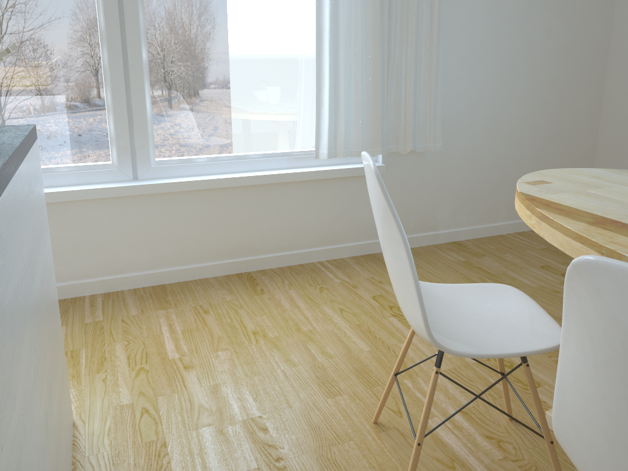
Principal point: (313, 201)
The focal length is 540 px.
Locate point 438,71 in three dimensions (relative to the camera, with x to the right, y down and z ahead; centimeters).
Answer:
(71, -74, 308)

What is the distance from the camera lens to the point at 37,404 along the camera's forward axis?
3.35 feet

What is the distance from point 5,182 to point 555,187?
5.02 ft

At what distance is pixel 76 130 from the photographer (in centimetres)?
259

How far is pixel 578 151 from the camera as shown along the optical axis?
12.2 ft

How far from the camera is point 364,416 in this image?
176cm

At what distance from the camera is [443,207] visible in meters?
3.40

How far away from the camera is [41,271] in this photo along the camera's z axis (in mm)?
1301

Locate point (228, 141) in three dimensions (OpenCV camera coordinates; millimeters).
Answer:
(-454, -315, 2882)

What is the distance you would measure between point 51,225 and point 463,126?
2351 mm

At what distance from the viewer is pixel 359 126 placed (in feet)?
9.53

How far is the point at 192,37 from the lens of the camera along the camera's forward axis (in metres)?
2.69

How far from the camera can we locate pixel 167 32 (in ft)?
8.67

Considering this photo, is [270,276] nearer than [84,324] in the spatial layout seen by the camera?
No

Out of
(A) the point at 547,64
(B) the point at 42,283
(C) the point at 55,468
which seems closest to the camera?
(C) the point at 55,468

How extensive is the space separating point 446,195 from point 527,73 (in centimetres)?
92

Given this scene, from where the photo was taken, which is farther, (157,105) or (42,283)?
(157,105)

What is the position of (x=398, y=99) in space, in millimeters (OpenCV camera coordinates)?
(467, -563, 3008)

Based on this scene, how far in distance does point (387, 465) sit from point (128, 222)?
5.67 feet

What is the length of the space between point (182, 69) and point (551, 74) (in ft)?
7.60

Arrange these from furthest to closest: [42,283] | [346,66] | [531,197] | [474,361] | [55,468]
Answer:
[346,66] → [474,361] → [531,197] → [42,283] → [55,468]

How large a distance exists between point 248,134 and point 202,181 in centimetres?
38

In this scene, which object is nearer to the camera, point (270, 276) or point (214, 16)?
point (214, 16)
